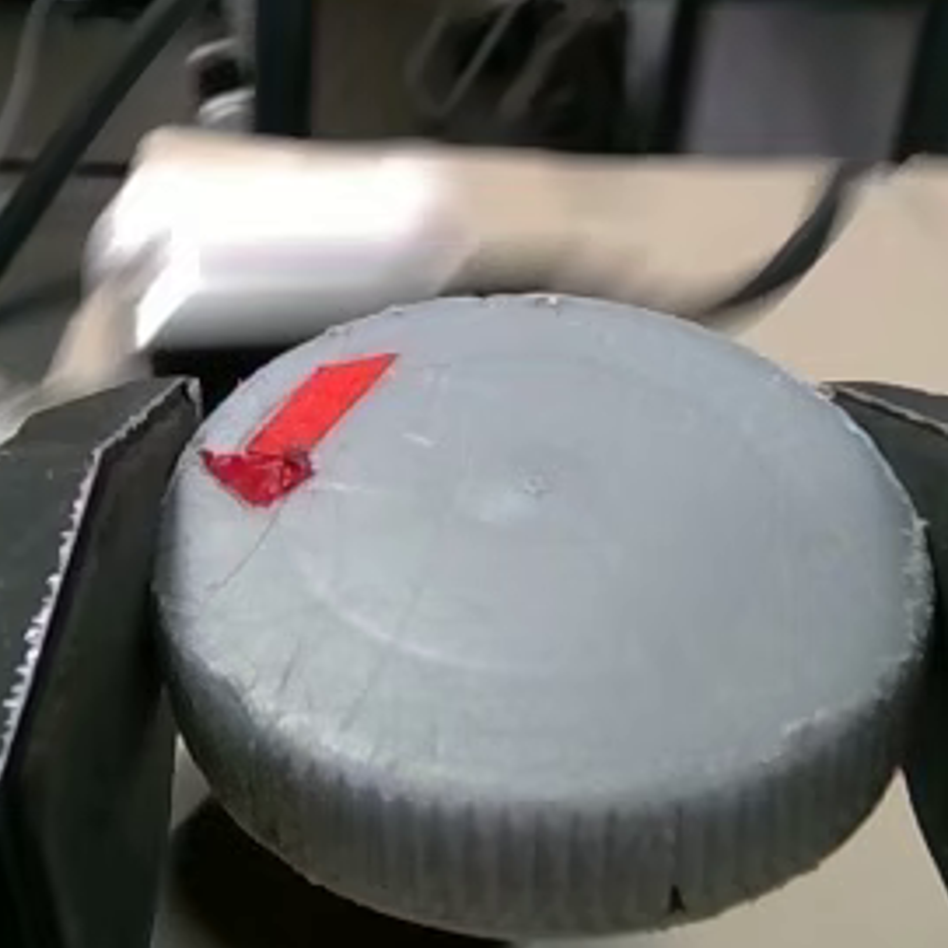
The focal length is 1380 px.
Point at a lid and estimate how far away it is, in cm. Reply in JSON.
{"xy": [547, 631], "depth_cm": 7.8}
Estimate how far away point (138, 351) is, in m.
0.162
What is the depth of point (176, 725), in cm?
8.6
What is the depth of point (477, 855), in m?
0.070
